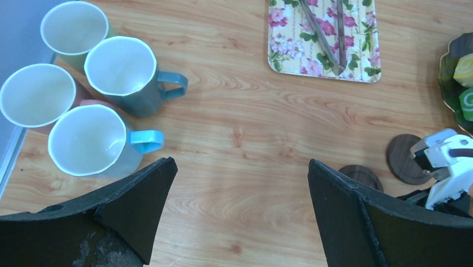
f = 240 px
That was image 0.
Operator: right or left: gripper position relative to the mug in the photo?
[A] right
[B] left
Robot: A
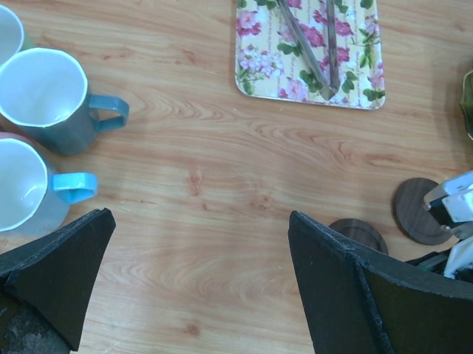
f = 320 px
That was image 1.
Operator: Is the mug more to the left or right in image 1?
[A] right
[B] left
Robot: B
